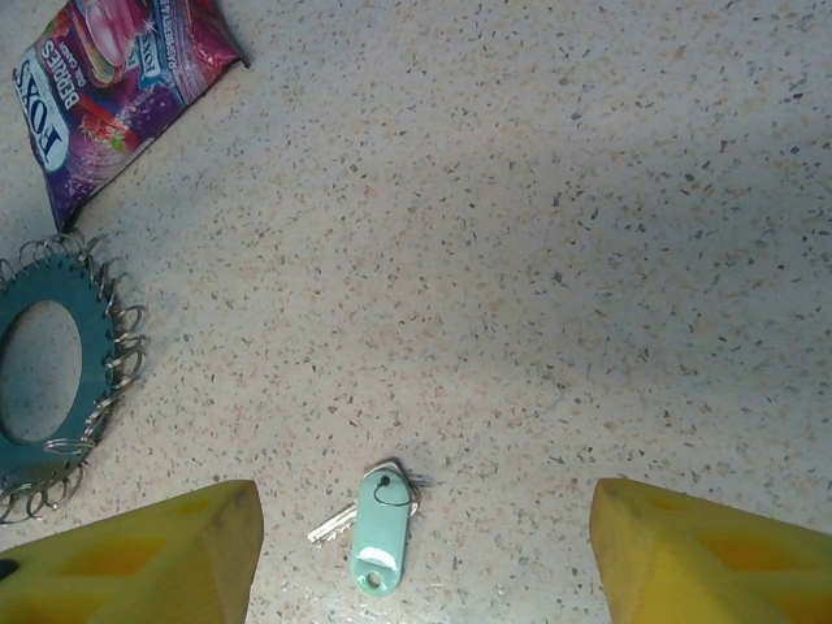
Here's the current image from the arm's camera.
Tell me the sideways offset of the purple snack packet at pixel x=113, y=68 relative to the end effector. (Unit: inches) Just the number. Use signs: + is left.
+7.0
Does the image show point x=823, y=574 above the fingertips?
no
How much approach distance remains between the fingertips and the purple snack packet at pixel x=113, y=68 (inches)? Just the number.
10.0
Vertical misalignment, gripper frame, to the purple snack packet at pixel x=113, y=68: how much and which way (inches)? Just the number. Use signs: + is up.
+2.9
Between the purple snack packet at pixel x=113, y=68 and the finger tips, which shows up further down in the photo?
the finger tips
